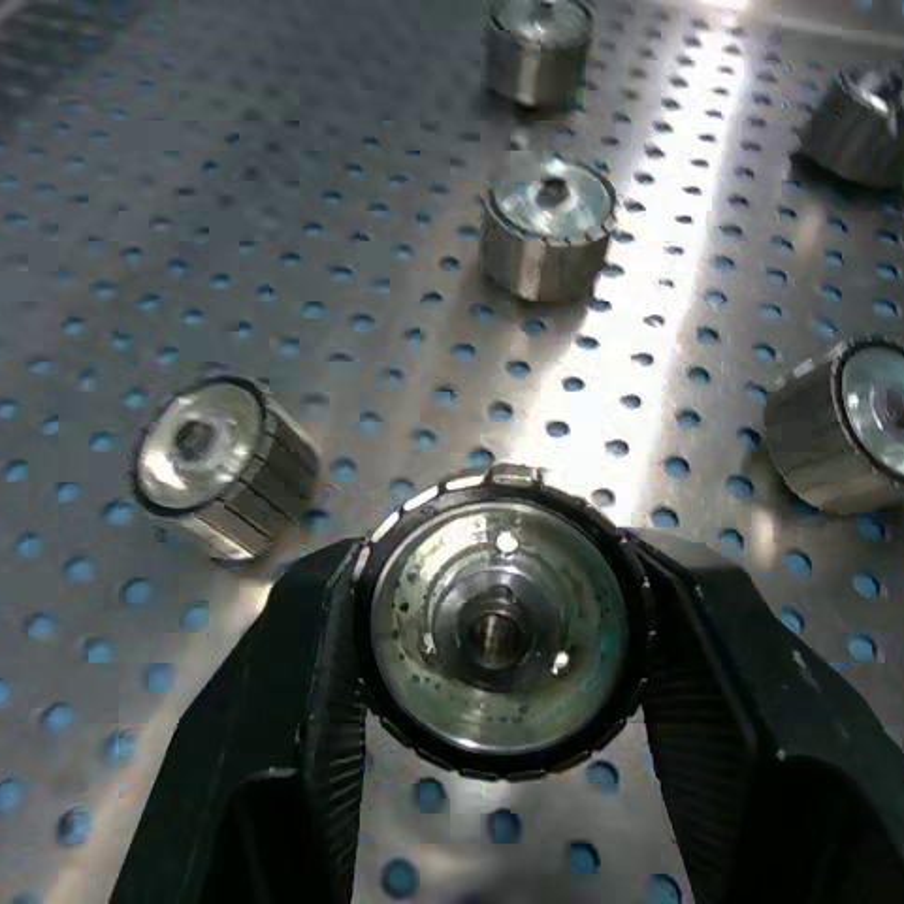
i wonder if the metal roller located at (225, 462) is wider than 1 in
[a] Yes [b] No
[a]
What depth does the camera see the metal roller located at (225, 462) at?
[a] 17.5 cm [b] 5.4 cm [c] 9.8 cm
[a]
